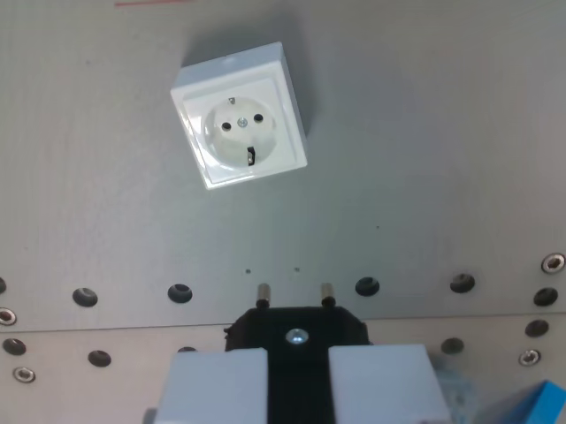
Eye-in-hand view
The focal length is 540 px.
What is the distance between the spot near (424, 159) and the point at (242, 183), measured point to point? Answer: approximately 12.1 centimetres
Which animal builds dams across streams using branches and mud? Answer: Beavers build dams across streams using branches and mud.
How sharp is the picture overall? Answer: Slightly soft, with blurry gripper fingers
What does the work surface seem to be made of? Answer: The surface seems to be made of metal.
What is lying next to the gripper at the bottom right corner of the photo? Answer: A bright blue object is at the bottom right corner, to the right of the gripper.
